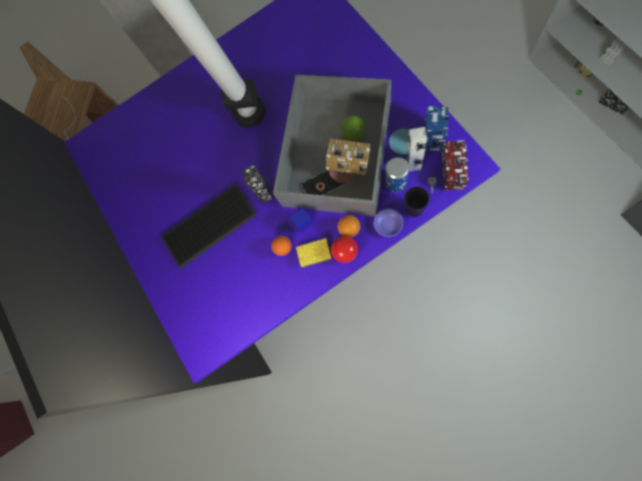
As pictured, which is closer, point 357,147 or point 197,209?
point 357,147

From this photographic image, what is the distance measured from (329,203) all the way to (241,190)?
316mm

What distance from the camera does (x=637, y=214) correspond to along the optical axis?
2.020 metres

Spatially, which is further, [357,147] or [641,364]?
[641,364]

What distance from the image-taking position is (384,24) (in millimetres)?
2588

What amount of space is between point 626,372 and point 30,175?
2426 millimetres

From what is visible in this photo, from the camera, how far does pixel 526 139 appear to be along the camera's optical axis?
7.512 feet

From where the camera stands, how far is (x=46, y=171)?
1297 millimetres

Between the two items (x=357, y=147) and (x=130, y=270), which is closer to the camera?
(x=357, y=147)

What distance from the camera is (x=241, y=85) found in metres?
1.307

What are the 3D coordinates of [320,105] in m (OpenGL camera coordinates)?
(-0.002, 0.455, -1.466)

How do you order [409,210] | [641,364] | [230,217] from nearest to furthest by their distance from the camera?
[409,210] < [230,217] < [641,364]

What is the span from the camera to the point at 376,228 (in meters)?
1.316

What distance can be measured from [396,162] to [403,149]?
15.5 cm

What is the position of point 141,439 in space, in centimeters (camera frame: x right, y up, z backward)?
(-90.0, -100.0, -218.4)

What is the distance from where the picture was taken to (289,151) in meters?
1.373

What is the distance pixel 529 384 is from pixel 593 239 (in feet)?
2.523

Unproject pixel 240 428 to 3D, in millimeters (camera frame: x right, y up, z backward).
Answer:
(-396, -922, -2131)

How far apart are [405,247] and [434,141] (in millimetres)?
984

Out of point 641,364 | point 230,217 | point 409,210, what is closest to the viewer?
point 409,210

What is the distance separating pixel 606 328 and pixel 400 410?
102.5 centimetres

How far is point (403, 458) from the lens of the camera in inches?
78.59

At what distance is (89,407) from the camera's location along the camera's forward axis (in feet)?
2.768
